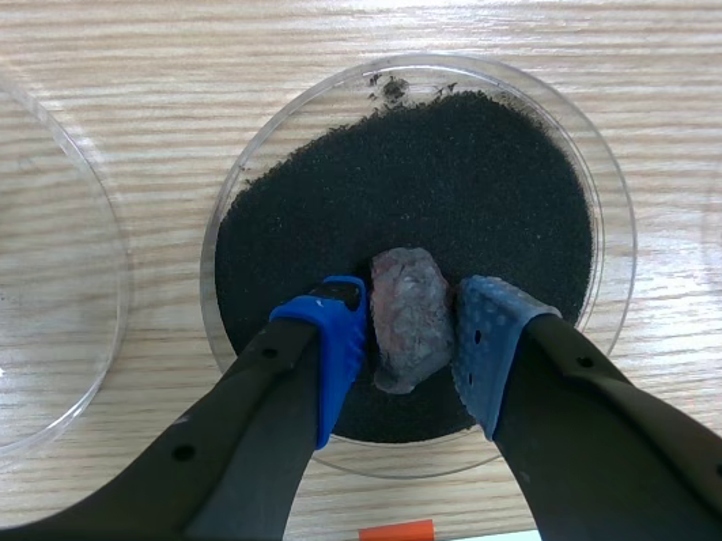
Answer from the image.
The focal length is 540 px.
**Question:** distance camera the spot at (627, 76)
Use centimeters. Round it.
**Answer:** 12 centimeters.

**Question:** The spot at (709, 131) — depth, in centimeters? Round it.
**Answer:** 13 centimeters.

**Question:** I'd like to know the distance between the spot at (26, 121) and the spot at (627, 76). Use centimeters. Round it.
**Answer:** 13 centimeters.

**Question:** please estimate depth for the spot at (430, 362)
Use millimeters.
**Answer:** 139 millimeters.

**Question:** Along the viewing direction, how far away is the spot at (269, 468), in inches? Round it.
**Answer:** 4 inches.

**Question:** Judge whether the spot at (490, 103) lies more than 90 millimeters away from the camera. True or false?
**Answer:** True.

